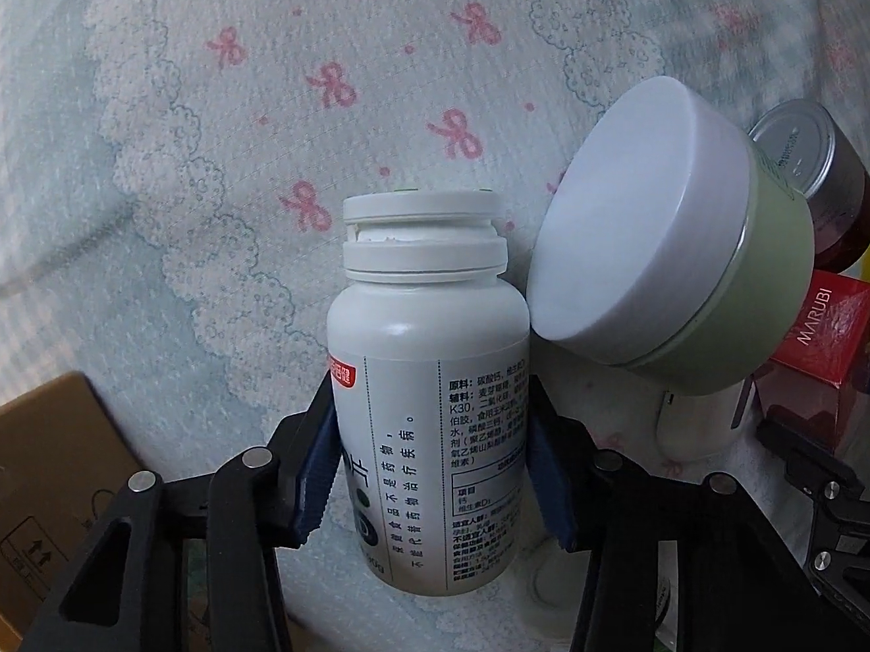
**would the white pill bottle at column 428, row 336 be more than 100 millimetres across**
no

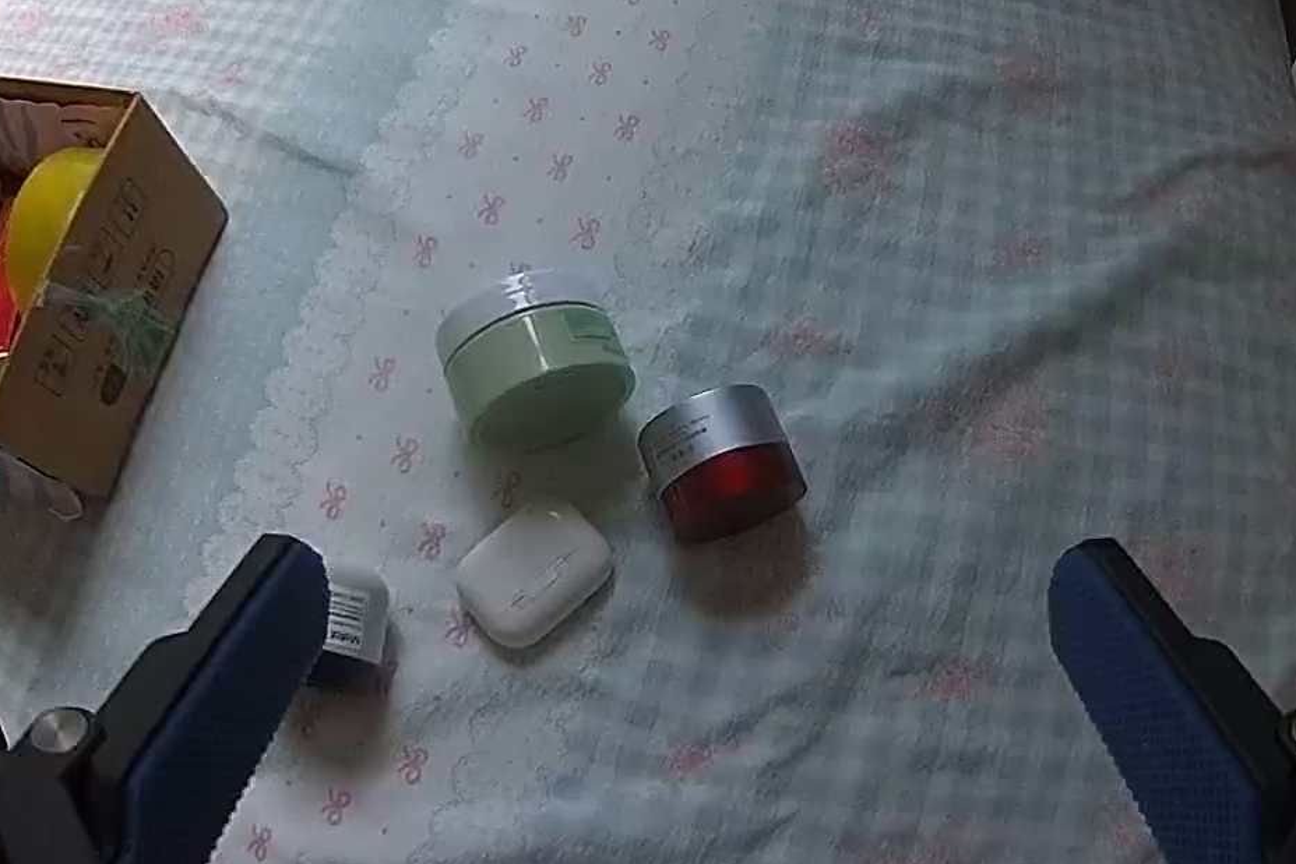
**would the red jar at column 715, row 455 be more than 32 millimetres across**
yes

